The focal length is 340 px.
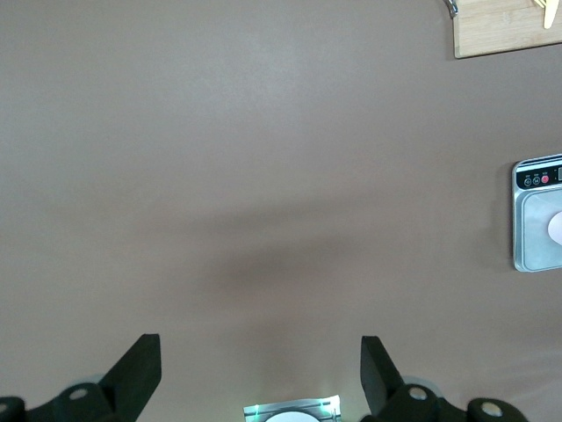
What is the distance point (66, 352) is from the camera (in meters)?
0.633

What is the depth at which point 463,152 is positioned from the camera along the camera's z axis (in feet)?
1.877

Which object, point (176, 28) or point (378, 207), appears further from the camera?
point (378, 207)

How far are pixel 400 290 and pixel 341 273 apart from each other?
0.118 m

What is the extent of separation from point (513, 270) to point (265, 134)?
1.693 feet

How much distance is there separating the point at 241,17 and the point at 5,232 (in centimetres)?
53.0

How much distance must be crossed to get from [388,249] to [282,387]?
0.341m

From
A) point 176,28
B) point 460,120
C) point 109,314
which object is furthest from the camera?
point 109,314

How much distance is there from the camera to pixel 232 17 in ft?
1.680

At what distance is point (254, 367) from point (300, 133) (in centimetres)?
44.5

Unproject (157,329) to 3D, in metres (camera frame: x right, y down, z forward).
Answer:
(-0.233, 0.212, 0.627)

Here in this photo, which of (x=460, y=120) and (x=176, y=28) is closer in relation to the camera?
(x=176, y=28)

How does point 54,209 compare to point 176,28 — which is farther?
point 54,209

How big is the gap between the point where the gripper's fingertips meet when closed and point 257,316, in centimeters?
48.2

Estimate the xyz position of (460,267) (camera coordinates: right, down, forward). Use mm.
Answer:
(325, 97, 621)

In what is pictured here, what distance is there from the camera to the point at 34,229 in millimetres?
576

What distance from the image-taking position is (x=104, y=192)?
56.7 cm

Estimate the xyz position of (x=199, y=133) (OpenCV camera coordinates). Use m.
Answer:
(-0.136, -0.132, 0.550)

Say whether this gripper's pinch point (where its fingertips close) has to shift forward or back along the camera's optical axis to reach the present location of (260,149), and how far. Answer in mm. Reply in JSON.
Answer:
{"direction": "forward", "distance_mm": 395}

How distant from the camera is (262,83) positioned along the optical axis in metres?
0.535

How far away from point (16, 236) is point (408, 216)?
678 millimetres

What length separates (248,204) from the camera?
579 millimetres

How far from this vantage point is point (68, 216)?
57.3cm

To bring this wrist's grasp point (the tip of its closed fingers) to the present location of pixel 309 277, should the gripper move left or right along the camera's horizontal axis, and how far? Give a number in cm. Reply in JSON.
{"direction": "right", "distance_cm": 5.7}

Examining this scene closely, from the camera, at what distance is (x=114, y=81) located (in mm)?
527

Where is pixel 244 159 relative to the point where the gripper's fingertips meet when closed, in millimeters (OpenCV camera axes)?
(-54, -153, 398)

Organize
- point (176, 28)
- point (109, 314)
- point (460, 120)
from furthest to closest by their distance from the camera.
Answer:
point (109, 314) → point (460, 120) → point (176, 28)
